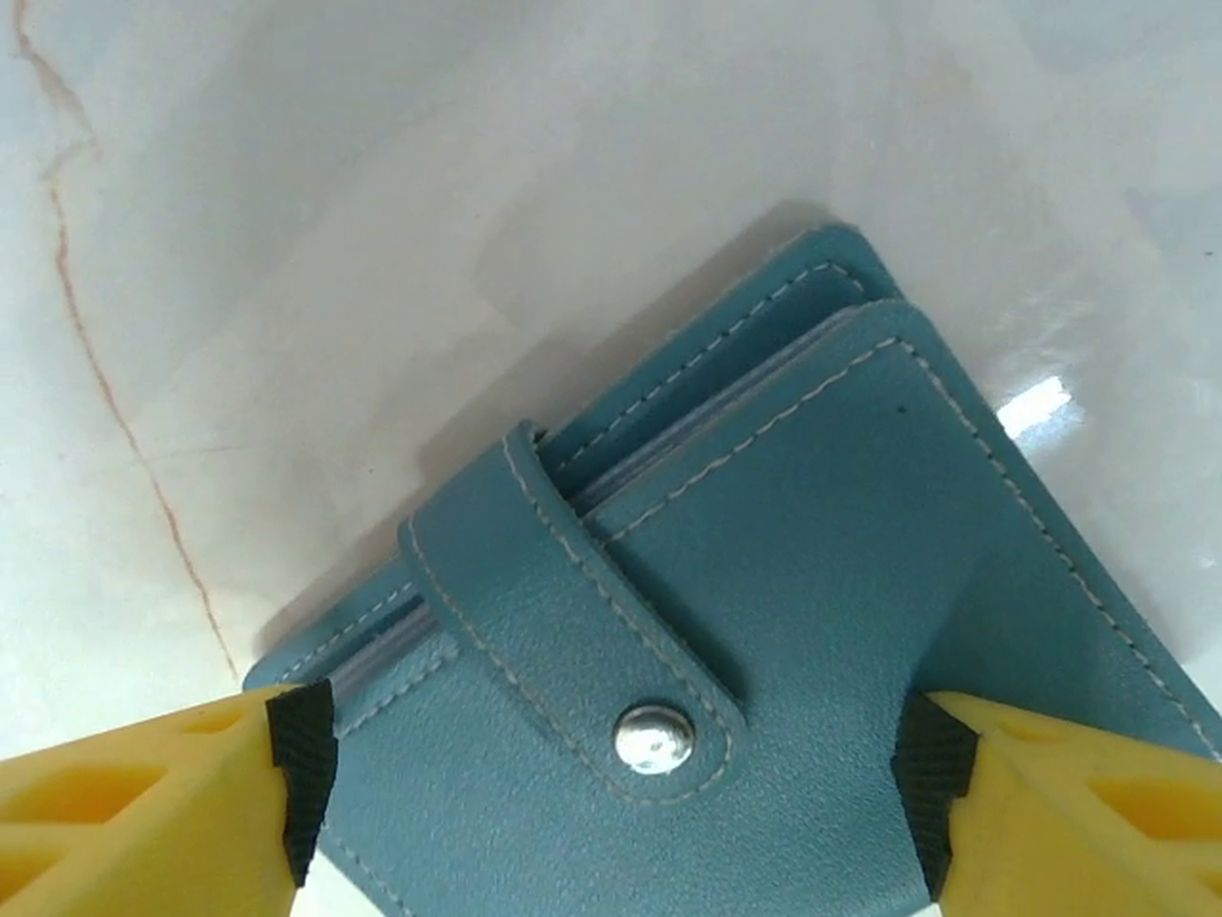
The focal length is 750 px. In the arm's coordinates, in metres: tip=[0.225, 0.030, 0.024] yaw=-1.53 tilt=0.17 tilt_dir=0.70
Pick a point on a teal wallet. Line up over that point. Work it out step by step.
Teal wallet: at (764, 575)
Going straight down, the gripper lands at: (618, 726)
Error right in the image ~ 0.016 m
Error up in the image ~ 0.021 m
Image right, in the arm's axes = (cos(yaw), sin(yaw)) = (cos(-1.53), sin(-1.53)) = (0.041, -0.999)
Image up, in the arm's axes = (-sin(yaw), cos(yaw)) = (0.999, 0.041)
Move = error right * image right + error up * image up = 0.016 * (0.041, -0.999) + 0.021 * (0.999, 0.041) = (0.022, -0.015) m
Goal = tip + move = (0.225, 0.030) + (0.022, -0.015) = (0.247, 0.015) m
Length of the move = sqrt(0.022**2 + (-0.015)**2) = 0.027 m
Lined up before the move (within 0.02 m)? 0.027 >= 0.02, so no
